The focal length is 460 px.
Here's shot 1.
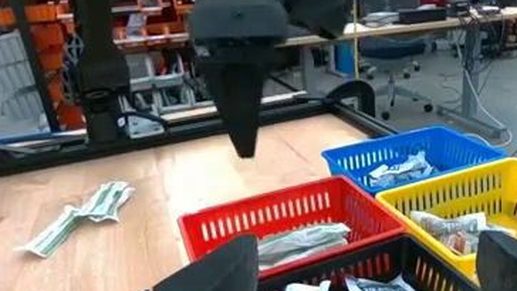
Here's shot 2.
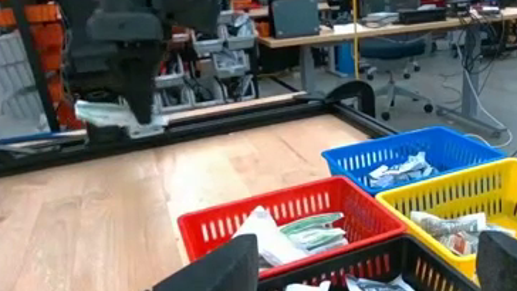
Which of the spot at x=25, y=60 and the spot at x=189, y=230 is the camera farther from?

The spot at x=25, y=60

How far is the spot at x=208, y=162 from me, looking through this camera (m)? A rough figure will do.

Roughly 0.7 m

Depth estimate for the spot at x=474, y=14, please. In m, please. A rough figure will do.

Roughly 2.5 m

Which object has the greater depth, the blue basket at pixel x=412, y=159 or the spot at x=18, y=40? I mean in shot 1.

The spot at x=18, y=40

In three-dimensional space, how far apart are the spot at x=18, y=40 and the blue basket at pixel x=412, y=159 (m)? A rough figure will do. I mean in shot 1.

Roughly 2.7 m

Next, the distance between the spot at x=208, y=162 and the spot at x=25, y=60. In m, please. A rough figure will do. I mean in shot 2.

Roughly 2.4 m

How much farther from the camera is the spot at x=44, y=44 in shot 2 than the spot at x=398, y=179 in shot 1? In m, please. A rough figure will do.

2.2 m

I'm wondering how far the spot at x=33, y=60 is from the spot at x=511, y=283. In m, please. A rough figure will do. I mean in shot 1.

Roughly 2.9 m

